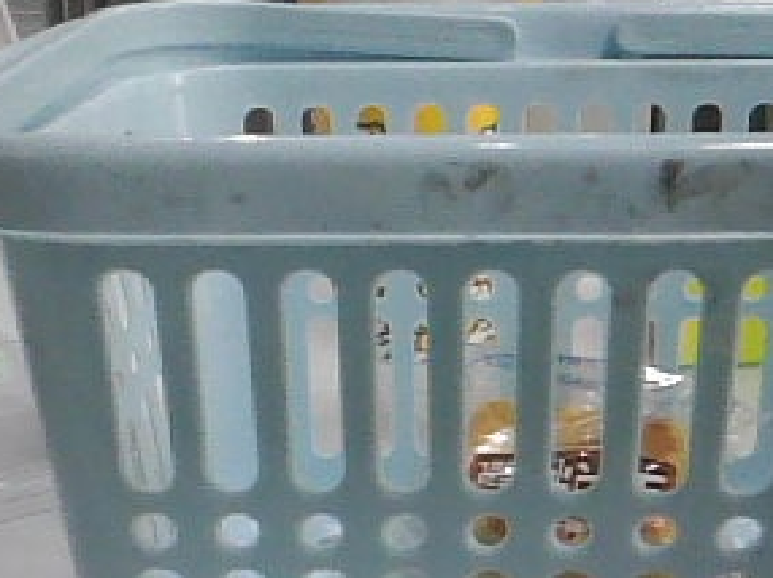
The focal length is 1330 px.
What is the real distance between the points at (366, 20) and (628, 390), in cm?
22.1
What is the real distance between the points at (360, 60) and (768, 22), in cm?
13.8
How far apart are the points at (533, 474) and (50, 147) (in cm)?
12.1
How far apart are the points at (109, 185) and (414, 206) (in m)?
0.057
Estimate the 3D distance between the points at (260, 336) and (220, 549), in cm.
5.5
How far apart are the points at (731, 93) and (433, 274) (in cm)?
21.7
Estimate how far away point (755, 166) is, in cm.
24.4
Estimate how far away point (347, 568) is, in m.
0.307
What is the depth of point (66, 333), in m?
0.285
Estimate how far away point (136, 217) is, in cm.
24.9
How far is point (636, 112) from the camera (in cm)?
45.0
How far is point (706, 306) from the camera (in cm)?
27.5
